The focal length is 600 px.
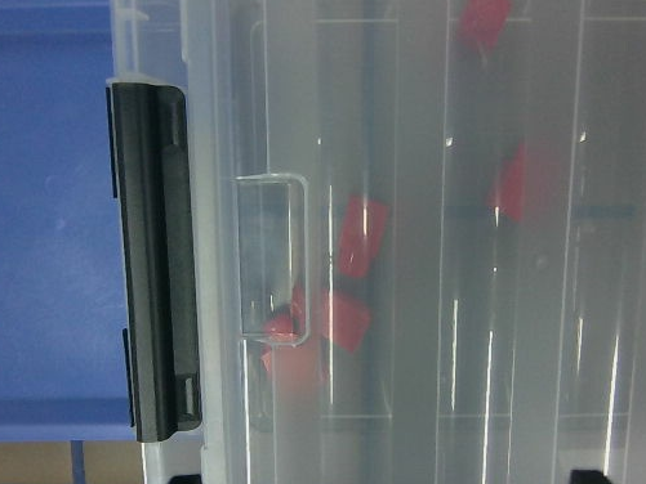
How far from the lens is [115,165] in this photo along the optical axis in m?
0.289

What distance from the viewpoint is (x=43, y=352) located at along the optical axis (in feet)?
1.565

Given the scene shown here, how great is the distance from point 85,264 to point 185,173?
21.4 cm

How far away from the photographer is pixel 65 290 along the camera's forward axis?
18.50 inches

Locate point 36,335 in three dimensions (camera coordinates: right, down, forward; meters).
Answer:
(-0.226, 0.074, 0.475)

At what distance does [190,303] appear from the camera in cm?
30.4

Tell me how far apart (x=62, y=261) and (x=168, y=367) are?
0.690ft

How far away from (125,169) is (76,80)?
20.6 centimetres

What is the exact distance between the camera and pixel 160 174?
289mm

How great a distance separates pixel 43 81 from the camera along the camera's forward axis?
44.9 centimetres

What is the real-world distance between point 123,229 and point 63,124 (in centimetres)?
20.9

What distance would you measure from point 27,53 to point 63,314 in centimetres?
19.7

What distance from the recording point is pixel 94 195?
460mm

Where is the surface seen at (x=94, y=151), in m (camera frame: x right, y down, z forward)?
(-0.171, -0.068, 0.455)

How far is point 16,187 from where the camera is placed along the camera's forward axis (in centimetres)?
46.0

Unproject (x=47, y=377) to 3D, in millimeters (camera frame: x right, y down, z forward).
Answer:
(-221, 109, 480)

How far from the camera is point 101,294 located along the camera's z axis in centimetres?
46.9

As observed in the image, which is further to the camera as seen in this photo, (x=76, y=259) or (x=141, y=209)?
(x=76, y=259)

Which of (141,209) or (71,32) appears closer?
(141,209)

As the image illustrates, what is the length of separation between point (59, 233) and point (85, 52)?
0.136 metres
